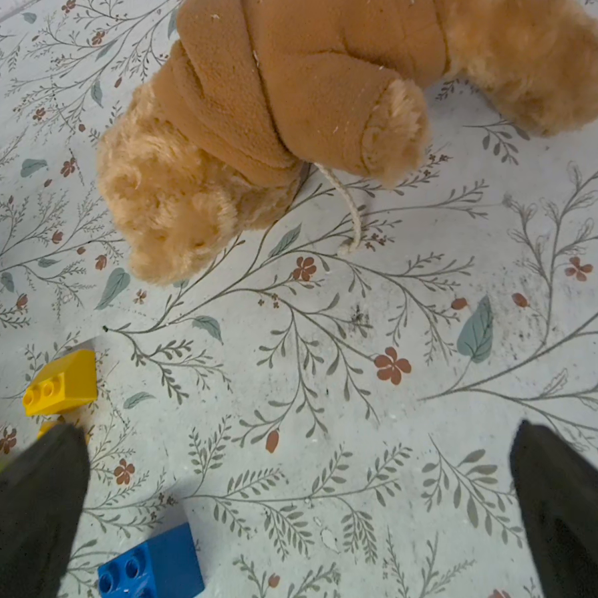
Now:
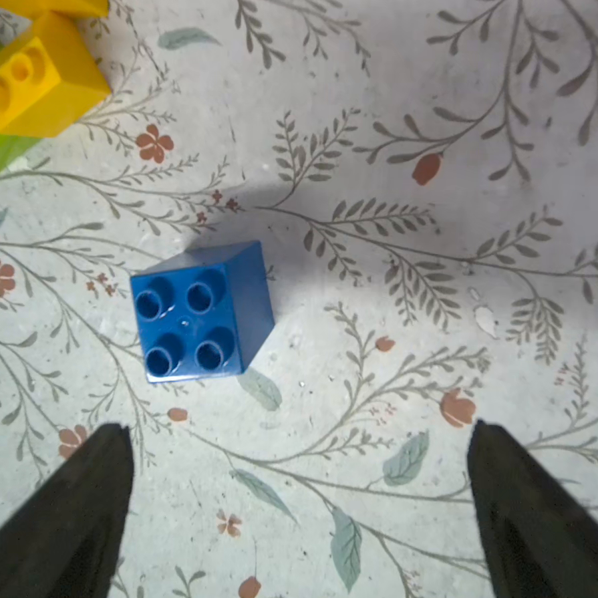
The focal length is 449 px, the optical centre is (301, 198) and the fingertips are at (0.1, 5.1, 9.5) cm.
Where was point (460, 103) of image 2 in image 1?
[280, 395]
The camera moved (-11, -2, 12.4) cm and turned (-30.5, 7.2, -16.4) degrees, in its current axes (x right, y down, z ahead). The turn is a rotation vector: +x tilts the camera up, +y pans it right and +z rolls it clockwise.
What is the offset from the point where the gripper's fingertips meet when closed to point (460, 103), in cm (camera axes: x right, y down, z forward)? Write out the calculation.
Same point in image 1: (280, 395)
Lens distortion: small
With the camera's turn undone = (280, 395) rotated by (30.5, -7.2, 16.4) degrees = (207, 127)
Shift in x = 207 - 460 = -253 px
Pixels from centre = 207 - 301 = -94 px
Depth = (focal length × move right - pixels from centre × move ahead) / shift = (449 × (-11) - (-94) × 12.4) / (-253) = (-4939 - (-1165.6)) / (-253) = -3773.4 / (-253) = 14.9 cm
Right of the camera ≈ 5.3 cm
Down from the camera ≈ -2.9 cm
Offset = (right, down, depth) - fingertips = (5.3, -2.9, 14.9) - (0.1, 5.1, 9.5) = (5.2, -8.0, 5.4) cm
Between the fingers? no
